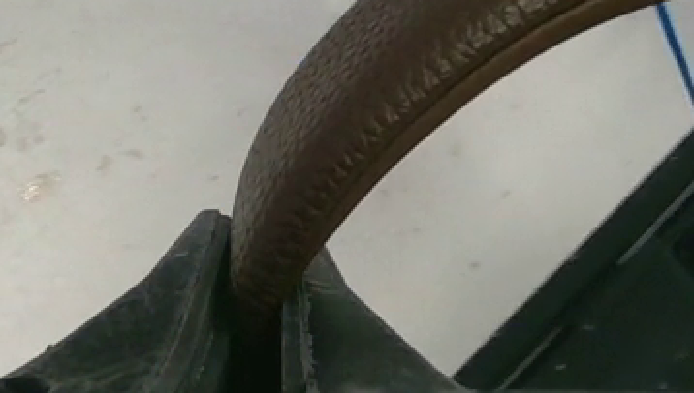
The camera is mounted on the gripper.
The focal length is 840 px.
the spot at (454,157) or the spot at (95,231) nearer to camera
=> The spot at (95,231)
Determine whether the spot at (316,26) is positioned at a distance of less than 30 in from the camera. (yes/no)
=> Yes
nearer the camera? the spot at (446,246) or the spot at (315,208)
=> The spot at (315,208)
Estimate depth: the spot at (115,88).
=> Approximately 17.4 in
How far from the camera would you say the spot at (359,153) is?
=> Approximately 3.8 in
